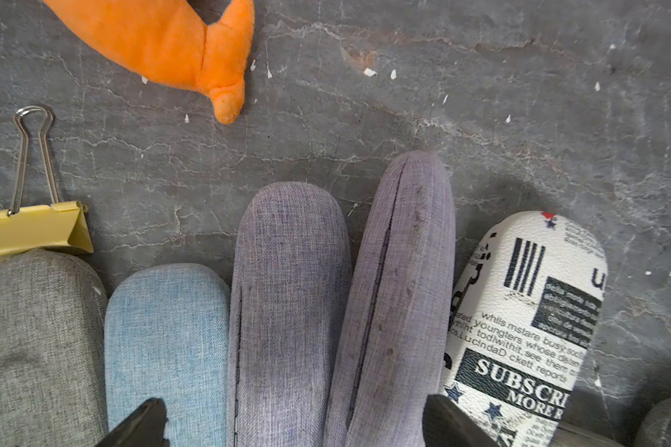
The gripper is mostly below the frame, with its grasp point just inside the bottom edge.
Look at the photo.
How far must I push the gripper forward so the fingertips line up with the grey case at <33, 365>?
Depth-wise, along the approach, the grey case at <33, 365> lies in front of the fingers by 4.0cm.
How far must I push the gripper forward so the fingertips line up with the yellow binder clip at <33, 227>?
Depth-wise, along the approach, the yellow binder clip at <33, 227> lies in front of the fingers by 8.5cm.
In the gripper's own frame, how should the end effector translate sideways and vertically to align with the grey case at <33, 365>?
Aligning the claw with the grey case at <33, 365> in gripper coordinates takes 12.4cm left and 2.0cm down.
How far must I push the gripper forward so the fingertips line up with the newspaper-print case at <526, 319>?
Depth-wise, along the approach, the newspaper-print case at <526, 319> lies in front of the fingers by 5.0cm.
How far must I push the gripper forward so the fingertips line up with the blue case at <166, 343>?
Depth-wise, along the approach, the blue case at <166, 343> lies in front of the fingers by 4.2cm.
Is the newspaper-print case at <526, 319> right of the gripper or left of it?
Compared with the jaws, the newspaper-print case at <526, 319> is off to the right.
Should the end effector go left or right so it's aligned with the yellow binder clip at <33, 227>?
In this image, the yellow binder clip at <33, 227> sits on the gripper's left.
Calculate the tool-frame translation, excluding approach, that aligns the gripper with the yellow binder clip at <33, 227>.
Aligning the claw with the yellow binder clip at <33, 227> in the gripper frame takes 14.1cm left and 2.7cm up.
